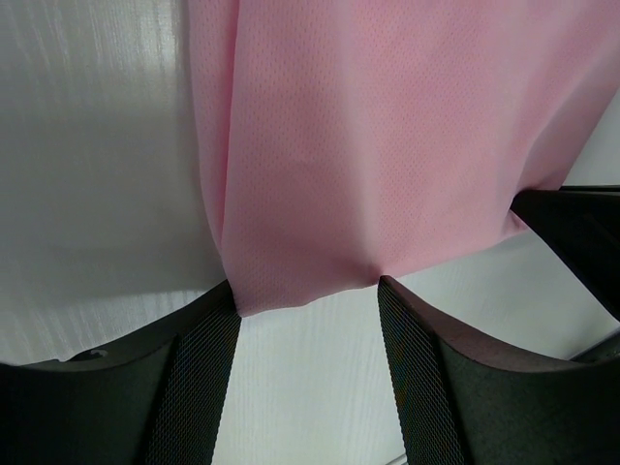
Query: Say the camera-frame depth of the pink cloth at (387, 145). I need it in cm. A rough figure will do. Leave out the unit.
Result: 14
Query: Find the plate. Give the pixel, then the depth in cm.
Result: can't see any plate
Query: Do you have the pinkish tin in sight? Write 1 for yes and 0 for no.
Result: 0
